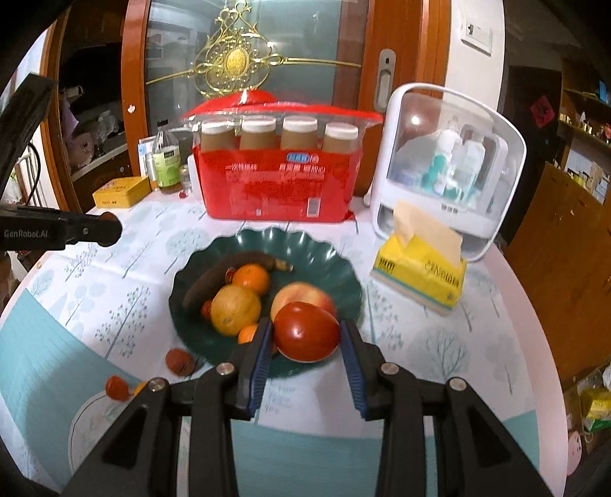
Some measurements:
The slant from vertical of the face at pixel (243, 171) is 5 degrees.
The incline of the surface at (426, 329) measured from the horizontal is 0 degrees.
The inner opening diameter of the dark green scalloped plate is 23 centimetres.
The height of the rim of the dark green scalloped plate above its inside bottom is 2 centimetres.
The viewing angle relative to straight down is 52 degrees.
